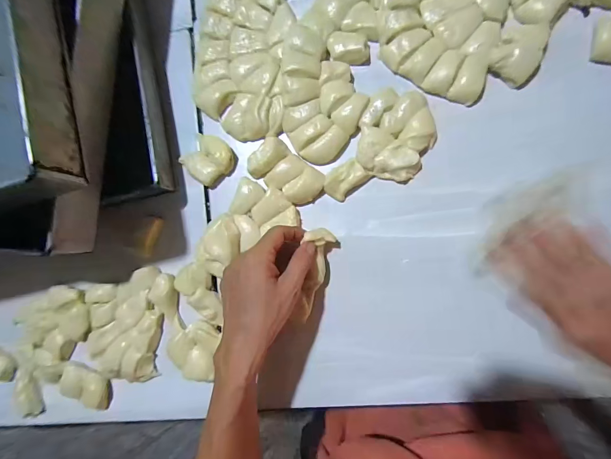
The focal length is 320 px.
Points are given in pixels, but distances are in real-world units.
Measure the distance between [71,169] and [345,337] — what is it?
0.373 metres

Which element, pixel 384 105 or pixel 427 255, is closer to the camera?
pixel 384 105

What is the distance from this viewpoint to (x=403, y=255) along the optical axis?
452 millimetres

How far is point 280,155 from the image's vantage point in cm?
37.6

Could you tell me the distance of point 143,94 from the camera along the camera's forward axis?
0.373 m

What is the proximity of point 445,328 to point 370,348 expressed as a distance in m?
0.103

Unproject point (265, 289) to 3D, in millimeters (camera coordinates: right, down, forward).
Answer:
(-37, 55, 291)

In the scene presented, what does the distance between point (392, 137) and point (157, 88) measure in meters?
0.304

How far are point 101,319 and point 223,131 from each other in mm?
288

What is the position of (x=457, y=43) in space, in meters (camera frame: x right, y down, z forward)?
(0.168, -0.206, 0.349)

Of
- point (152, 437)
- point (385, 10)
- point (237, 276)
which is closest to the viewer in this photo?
point (237, 276)

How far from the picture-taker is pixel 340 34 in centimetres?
37.1

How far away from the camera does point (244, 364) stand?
0.917ft

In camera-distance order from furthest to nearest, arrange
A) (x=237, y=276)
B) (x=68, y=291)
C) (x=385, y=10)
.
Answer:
(x=68, y=291), (x=385, y=10), (x=237, y=276)

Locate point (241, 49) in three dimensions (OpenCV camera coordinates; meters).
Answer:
(-0.079, -0.222, 0.389)

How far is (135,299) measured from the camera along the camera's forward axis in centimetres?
39.8

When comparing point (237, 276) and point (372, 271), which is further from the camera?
point (372, 271)

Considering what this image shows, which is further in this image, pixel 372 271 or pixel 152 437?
pixel 152 437

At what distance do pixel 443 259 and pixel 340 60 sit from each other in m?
0.287

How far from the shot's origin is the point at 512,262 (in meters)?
0.336

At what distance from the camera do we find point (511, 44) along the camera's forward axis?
0.335 m

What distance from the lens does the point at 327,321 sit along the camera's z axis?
44.6 cm

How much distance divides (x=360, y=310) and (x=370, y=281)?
0.144ft
